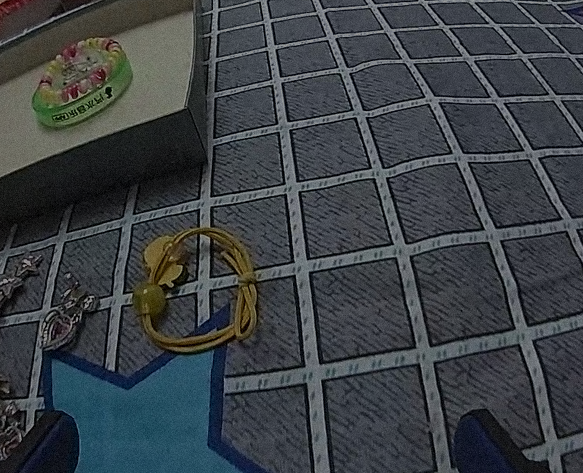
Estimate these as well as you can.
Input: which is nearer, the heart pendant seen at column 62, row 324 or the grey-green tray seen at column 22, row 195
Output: heart pendant
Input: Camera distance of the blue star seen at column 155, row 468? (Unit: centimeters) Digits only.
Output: 13.4
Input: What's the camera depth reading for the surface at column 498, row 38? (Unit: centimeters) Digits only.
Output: 25.6
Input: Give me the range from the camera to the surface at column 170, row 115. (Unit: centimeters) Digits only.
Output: 18.8
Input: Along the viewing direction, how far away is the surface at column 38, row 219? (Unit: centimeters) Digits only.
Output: 21.8
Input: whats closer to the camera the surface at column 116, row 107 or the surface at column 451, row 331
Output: surface at column 451, row 331
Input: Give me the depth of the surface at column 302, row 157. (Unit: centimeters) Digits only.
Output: 21.0
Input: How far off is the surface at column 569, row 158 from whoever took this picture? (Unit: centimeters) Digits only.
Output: 18.8
